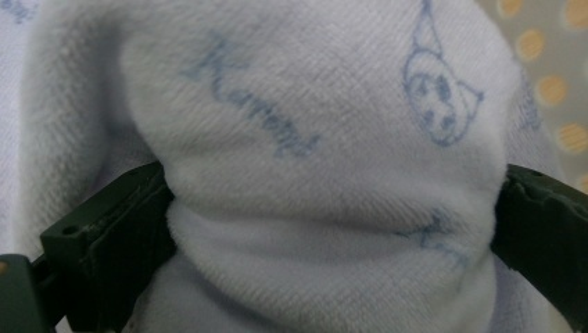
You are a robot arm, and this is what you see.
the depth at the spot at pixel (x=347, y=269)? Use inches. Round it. Approximately 3 in.
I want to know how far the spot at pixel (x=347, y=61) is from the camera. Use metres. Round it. Approximately 0.07 m.
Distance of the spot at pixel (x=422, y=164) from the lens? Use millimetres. Approximately 72 mm.
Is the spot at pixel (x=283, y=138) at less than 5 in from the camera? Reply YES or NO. YES.
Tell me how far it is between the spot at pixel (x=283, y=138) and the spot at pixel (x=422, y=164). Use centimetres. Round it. Approximately 3 cm.
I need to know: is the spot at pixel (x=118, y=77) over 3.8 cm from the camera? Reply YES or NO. YES.
